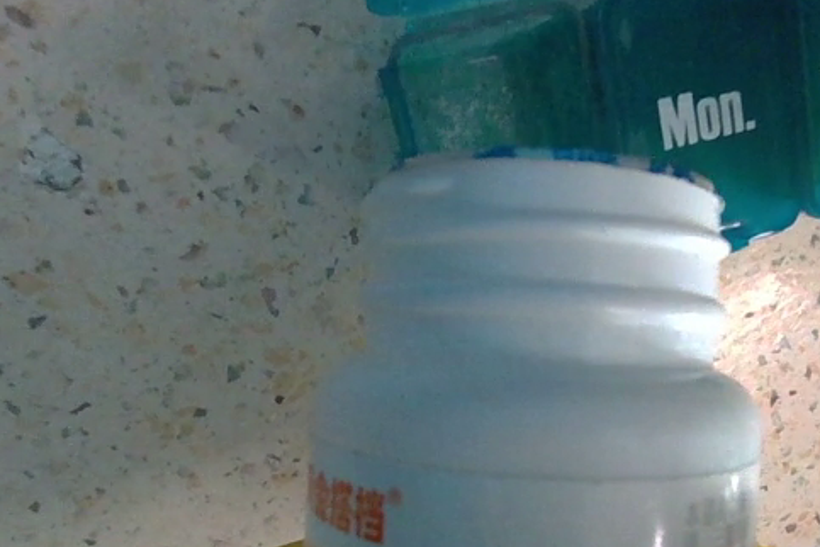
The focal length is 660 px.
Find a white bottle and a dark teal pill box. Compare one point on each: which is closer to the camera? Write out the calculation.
White bottle: at (533, 476), depth ≈ 4.9 cm
Dark teal pill box: at (693, 39), depth ≈ 9.1 cm
Compare the depths: 4.9 < 9.1
Answer: white bottle
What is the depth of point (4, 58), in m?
0.092
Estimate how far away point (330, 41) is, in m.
0.101
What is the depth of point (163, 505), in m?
0.112
